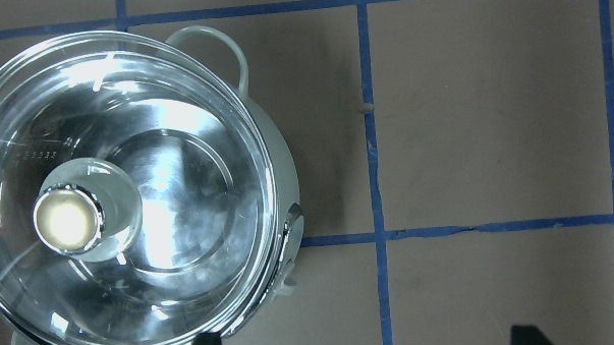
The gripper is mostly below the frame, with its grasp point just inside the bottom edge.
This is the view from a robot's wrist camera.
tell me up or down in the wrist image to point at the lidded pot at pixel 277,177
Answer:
Up
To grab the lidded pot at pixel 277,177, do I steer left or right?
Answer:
Left
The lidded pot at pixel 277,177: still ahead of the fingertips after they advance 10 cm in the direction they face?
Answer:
Yep
